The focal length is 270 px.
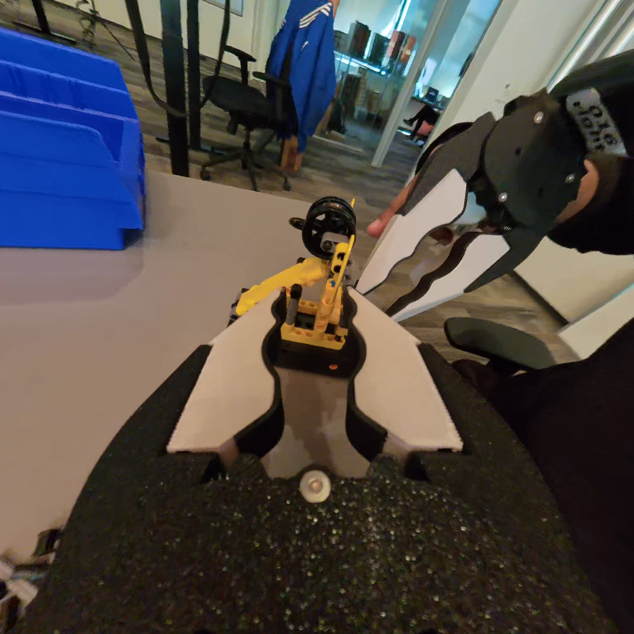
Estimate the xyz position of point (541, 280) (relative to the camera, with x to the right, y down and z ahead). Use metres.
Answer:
(1.870, -0.302, 2.220)

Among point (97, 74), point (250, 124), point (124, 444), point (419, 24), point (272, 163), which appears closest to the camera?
point (124, 444)

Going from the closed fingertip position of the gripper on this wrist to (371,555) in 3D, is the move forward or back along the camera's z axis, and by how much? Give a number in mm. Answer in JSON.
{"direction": "back", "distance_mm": 109}

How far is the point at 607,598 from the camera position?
0.599ft

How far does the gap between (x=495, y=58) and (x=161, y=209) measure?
296.0 cm

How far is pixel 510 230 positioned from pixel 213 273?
24.7 cm

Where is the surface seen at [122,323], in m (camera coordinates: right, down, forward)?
(-0.145, 0.005, 0.198)

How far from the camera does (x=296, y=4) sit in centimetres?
162.2

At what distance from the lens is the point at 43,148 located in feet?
0.553

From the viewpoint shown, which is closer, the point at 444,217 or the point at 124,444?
the point at 124,444

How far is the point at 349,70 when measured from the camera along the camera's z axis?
4.158 metres

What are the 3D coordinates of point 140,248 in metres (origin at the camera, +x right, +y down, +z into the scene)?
(-0.170, -0.065, 0.255)

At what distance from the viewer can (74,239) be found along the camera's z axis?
223 mm

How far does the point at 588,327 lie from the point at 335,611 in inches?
103.04

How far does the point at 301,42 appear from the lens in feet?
5.221

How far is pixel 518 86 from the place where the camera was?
7.056 feet

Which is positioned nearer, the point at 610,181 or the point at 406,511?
the point at 406,511

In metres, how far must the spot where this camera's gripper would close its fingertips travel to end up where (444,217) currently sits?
0.099

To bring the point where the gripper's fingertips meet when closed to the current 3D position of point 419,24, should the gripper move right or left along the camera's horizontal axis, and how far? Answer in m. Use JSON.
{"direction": "right", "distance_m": 1.532}

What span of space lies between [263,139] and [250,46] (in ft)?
13.283

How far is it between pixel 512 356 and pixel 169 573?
555mm

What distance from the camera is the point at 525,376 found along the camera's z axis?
0.336 m

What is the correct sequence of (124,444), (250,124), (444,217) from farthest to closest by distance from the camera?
1. (250,124)
2. (444,217)
3. (124,444)

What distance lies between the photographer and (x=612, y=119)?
129 mm

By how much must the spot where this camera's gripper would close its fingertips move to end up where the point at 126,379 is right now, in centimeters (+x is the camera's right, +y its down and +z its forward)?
(-12.4, 5.5, 2.0)

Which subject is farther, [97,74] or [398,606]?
[97,74]

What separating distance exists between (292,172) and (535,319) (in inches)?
94.49
